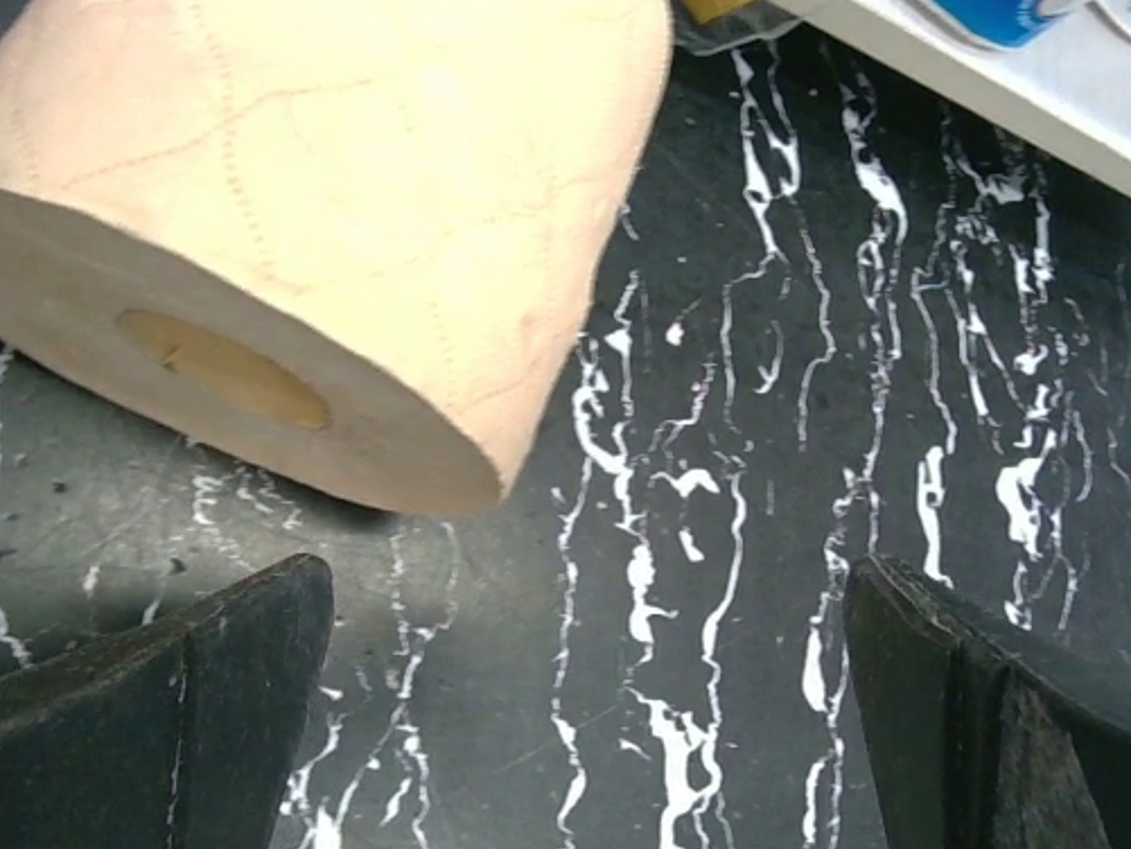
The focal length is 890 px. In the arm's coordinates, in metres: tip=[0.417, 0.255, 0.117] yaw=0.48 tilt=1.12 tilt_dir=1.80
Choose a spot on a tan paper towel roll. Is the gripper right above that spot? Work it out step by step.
Tan paper towel roll: pixel (285, 181)
Going straight down, the gripper lands at: (425, 595)
Error right in the picture ≈ -0.053 m
Error up in the picture ≈ 0.054 m
Picture right, in the arm's axes = (cos(yaw), sin(yaw)) = (cos(0.48), sin(0.48)) = (0.887, 0.462)
Picture up, in the arm's axes = (-sin(yaw), cos(yaw)) = (-0.462, 0.887)
Move = error right · picture right + error up · picture up = -0.053 · (0.887, 0.462) + 0.054 · (-0.462, 0.887) = (-0.072, 0.023) m
Goal = tip + move = (0.417, 0.255) + (-0.072, 0.023) = (0.345, 0.278) m
Length of the move = √((-0.072)² + 0.023²) = 0.076 m
Lined up (within 0.02 m)? 0.076 ≥ 0.02, so no
